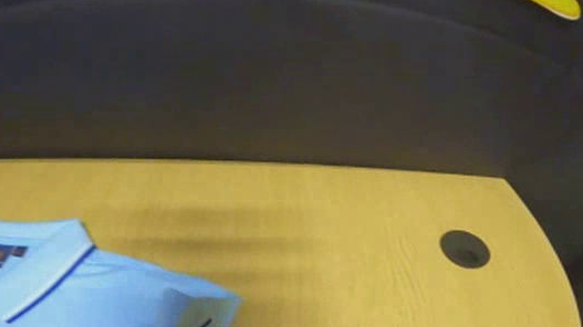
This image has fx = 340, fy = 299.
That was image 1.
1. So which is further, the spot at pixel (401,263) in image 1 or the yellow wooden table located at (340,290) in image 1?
The spot at pixel (401,263) in image 1.
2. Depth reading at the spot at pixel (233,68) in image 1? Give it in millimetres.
Roughly 284 millimeters.
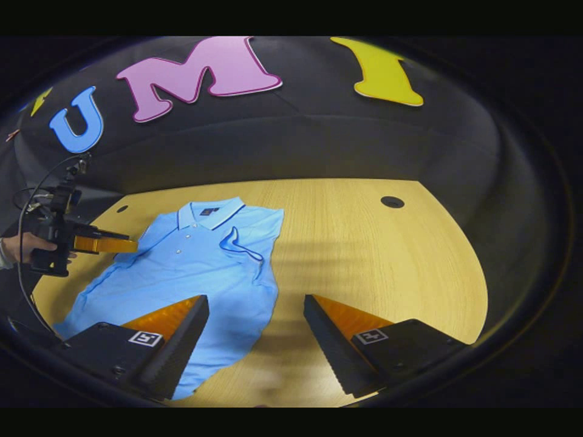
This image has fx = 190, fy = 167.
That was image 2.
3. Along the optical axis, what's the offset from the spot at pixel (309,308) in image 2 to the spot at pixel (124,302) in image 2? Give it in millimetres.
Roughly 54 millimeters.
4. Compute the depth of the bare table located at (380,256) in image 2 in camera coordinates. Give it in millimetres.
Roughly 291 millimeters.
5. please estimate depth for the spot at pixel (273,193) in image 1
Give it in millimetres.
Roughly 355 millimeters.
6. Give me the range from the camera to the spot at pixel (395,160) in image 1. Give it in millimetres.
Roughly 431 millimeters.
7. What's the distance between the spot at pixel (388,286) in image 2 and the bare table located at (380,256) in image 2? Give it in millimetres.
Roughly 70 millimeters.
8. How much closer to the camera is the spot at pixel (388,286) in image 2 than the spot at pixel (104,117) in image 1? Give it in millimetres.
70 millimeters.
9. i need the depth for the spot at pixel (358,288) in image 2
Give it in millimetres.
Roughly 243 millimeters.
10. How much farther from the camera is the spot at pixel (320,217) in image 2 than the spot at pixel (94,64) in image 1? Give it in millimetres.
140 millimeters.
